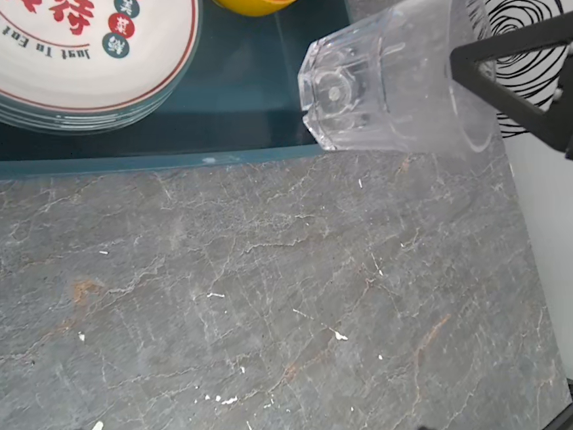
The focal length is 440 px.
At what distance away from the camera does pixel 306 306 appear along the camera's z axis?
39.7 centimetres

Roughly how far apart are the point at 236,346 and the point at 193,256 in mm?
74

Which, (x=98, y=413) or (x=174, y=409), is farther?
(x=174, y=409)

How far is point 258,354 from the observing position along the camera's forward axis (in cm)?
35.8

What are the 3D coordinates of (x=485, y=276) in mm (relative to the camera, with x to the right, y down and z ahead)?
(251, 73, 586)

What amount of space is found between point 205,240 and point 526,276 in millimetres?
507

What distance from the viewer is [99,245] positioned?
0.968 ft

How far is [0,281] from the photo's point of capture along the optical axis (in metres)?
0.255

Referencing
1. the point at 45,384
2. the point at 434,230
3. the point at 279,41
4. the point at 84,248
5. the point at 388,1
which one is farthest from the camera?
the point at 388,1

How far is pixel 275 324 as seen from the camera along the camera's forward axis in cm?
37.3

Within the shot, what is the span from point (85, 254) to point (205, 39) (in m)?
0.200

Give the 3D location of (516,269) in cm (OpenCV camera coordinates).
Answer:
(31.6, 7.0, 63.8)

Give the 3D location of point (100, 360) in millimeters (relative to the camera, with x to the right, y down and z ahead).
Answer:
(-123, 88, 283)

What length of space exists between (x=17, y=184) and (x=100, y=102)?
7.3 centimetres

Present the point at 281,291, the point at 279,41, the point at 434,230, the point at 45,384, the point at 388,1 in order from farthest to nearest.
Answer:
the point at 388,1, the point at 434,230, the point at 279,41, the point at 281,291, the point at 45,384

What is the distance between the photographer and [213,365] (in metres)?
0.332

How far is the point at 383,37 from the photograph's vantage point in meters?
0.240

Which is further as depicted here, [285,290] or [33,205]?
[285,290]

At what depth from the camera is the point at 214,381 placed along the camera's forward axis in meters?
0.330

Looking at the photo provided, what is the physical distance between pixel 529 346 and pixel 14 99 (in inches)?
25.58

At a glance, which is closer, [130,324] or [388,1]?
[130,324]

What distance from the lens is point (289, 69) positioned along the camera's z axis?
0.429m

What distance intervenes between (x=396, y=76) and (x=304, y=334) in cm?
23.1
